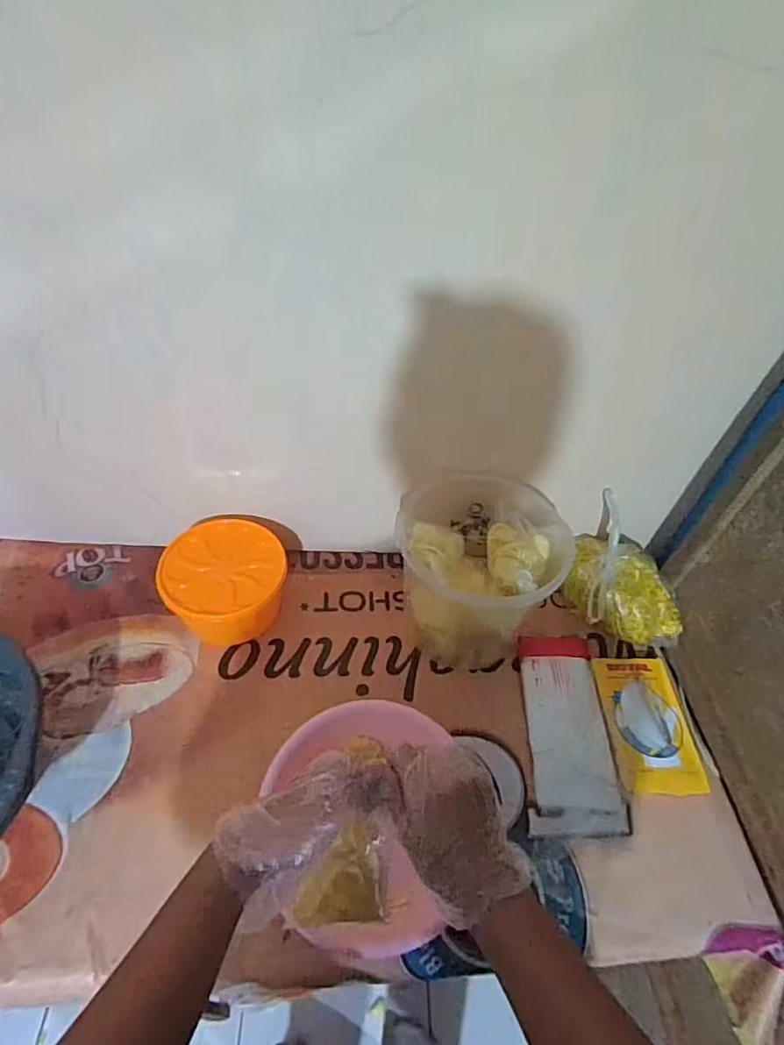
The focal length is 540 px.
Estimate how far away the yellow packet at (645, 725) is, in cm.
83.4
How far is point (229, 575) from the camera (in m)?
0.831
